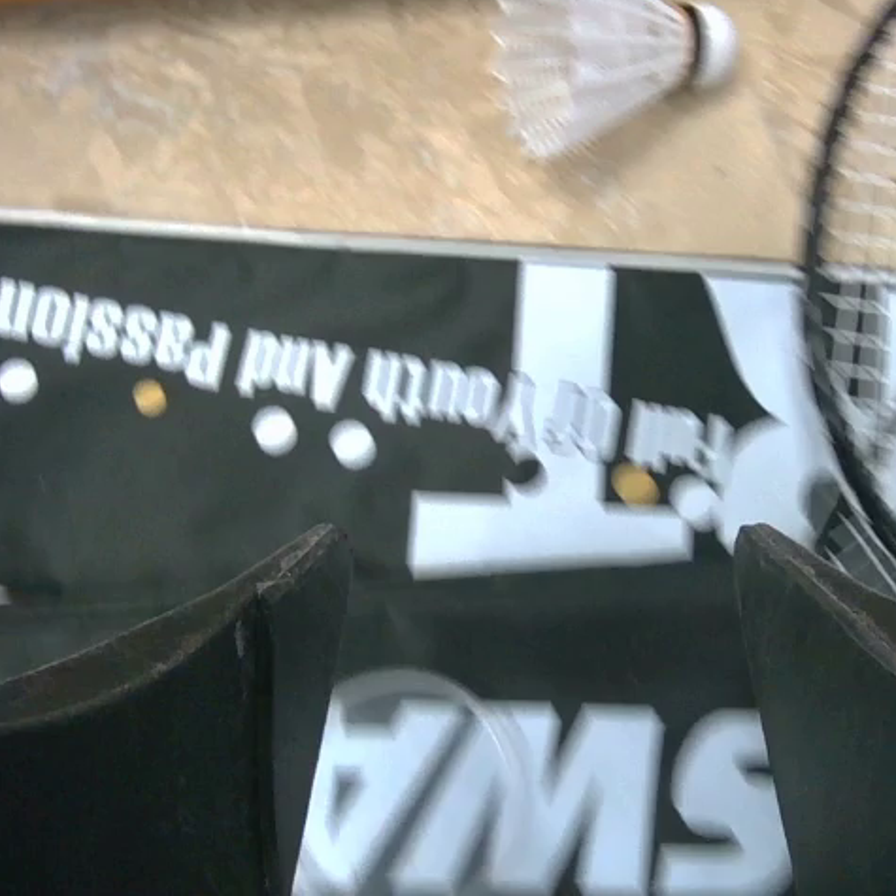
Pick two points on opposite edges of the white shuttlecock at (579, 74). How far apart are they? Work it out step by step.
Real size: about 8.1 cm
Opposite edges: (498, 74), (730, 74)
Apparent size = 730 - 498 = 232 px
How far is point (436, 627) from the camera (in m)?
0.234
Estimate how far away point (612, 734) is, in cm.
23.2
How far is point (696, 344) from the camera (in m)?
0.257
